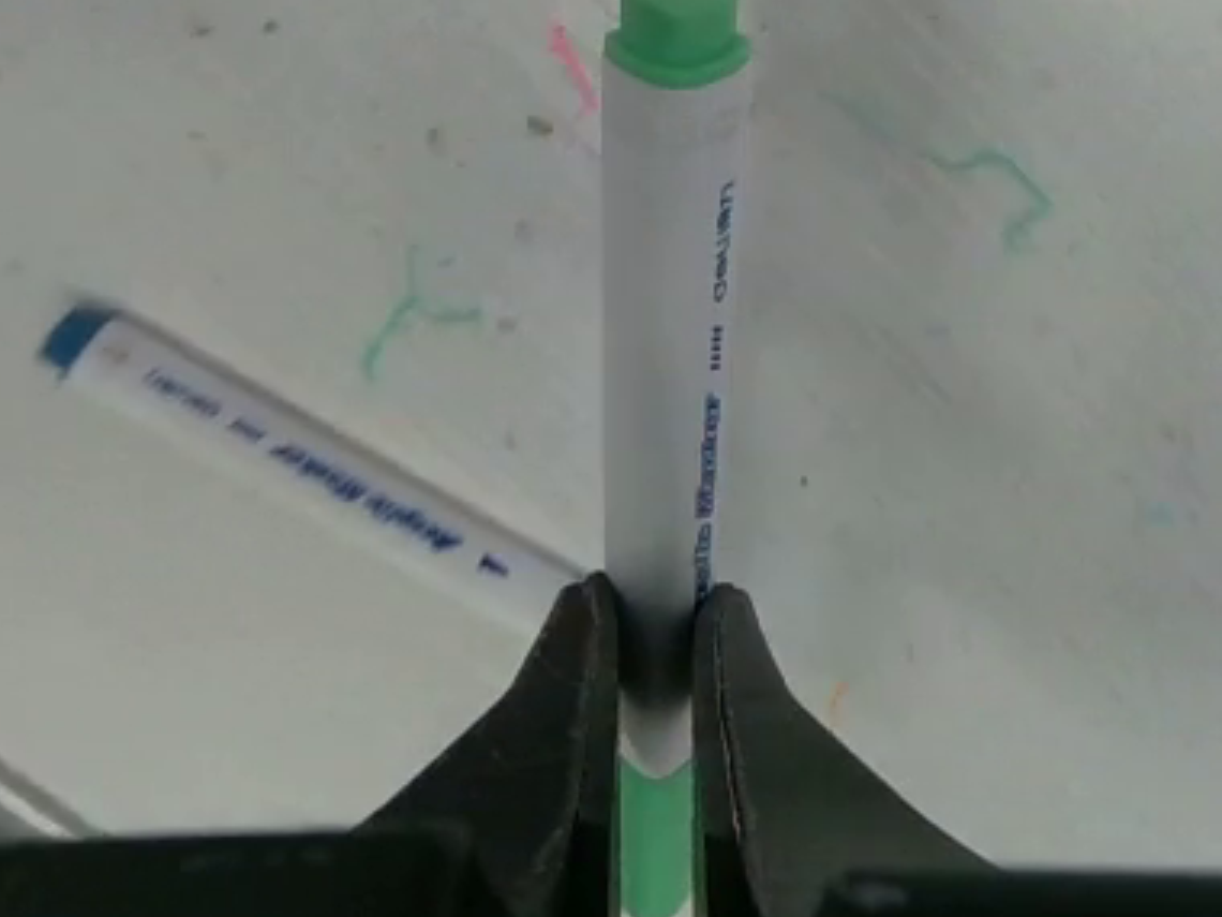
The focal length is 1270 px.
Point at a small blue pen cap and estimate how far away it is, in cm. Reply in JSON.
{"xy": [82, 323], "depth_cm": 20.1}
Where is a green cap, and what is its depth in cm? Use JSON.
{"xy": [676, 40], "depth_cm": 10.5}
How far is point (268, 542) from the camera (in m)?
0.221
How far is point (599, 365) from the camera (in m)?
0.194
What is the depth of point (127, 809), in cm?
26.1
